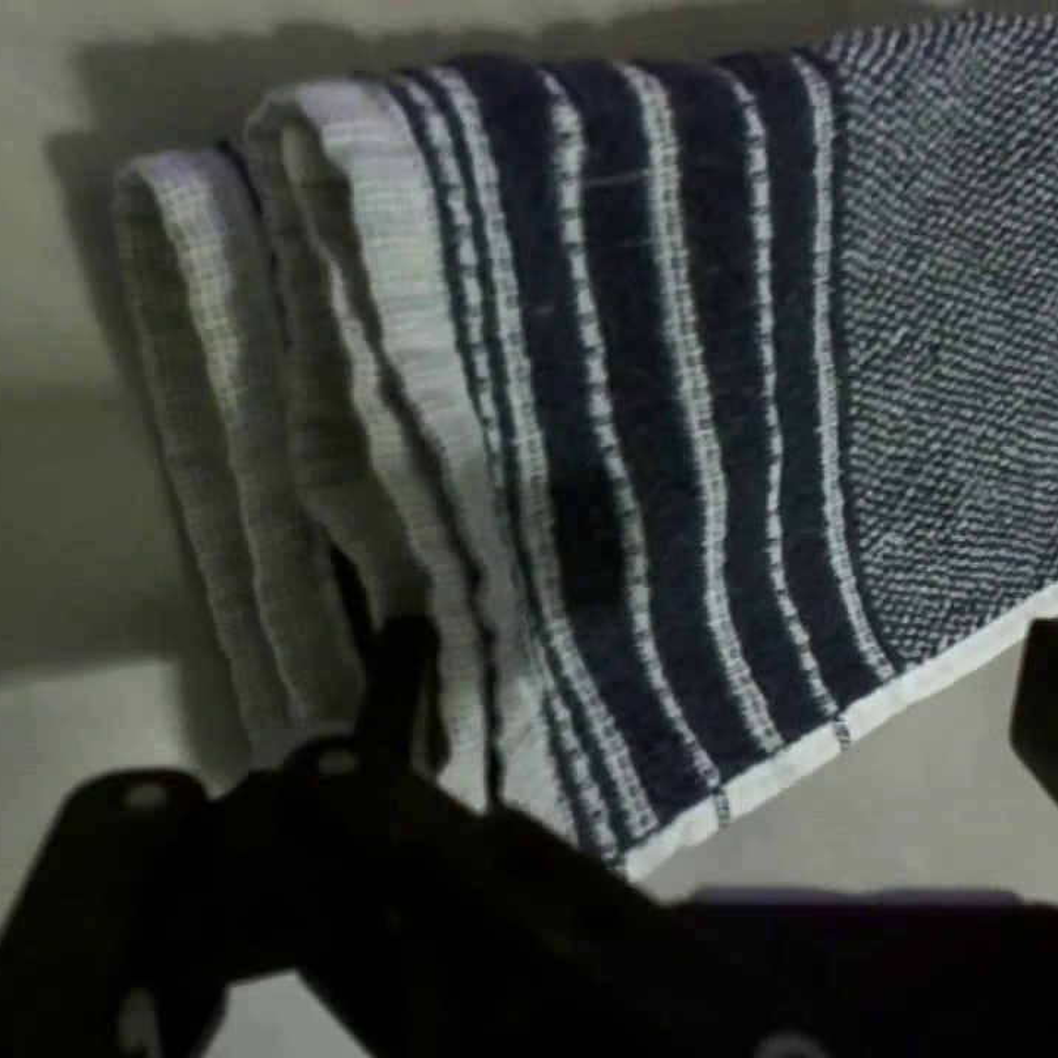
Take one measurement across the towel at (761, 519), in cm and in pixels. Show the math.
Actual size: about 13.6 cm
Edge pixels: (722, 58), (784, 790)
Size in pixels = sqrt((784 - 722)^2 + (790 - 58)^2) = 735 px
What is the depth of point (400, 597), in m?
0.16
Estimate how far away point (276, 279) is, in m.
0.16
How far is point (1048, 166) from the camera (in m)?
0.24
